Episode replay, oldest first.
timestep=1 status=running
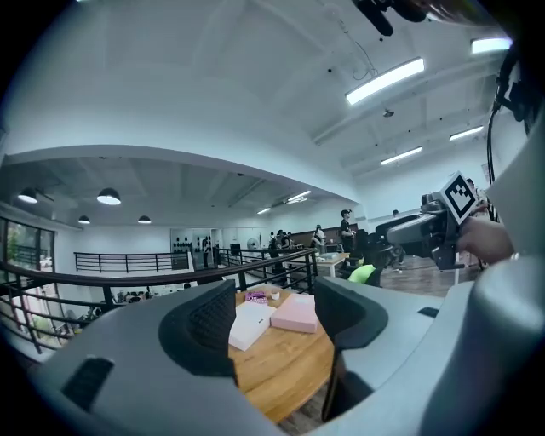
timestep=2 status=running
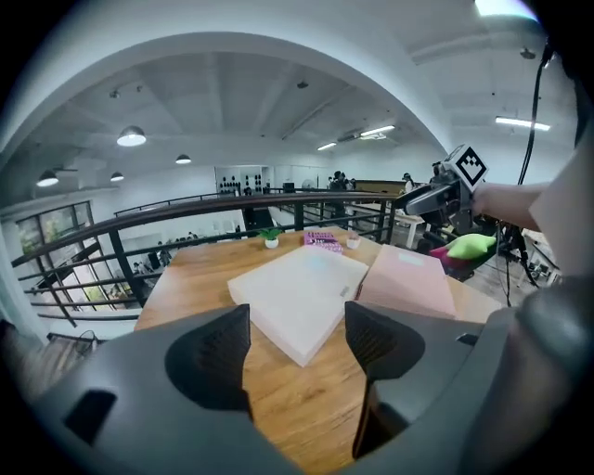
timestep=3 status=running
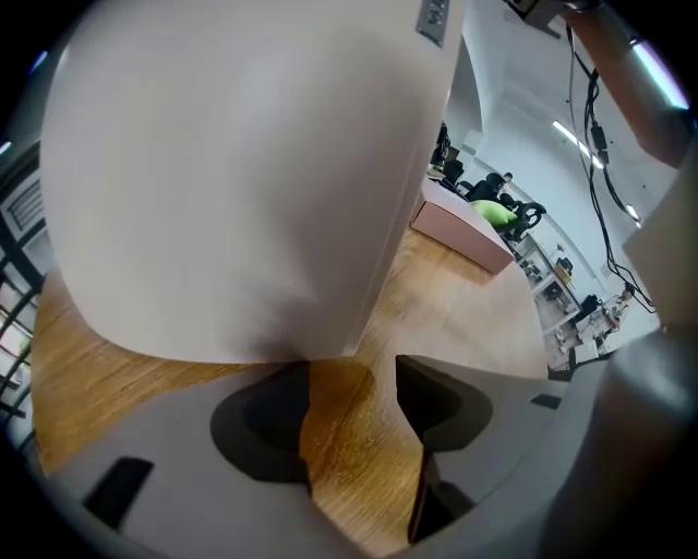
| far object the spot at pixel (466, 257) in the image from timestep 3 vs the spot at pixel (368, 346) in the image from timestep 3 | the spot at pixel (466, 257) in the image from timestep 3 |
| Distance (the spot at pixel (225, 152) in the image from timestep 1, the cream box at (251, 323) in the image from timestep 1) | 1.57 metres |
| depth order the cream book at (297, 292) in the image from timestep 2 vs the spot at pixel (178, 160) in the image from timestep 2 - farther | the spot at pixel (178, 160) in the image from timestep 2 |
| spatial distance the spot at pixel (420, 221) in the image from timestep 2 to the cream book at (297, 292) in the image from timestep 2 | 1.91 metres |
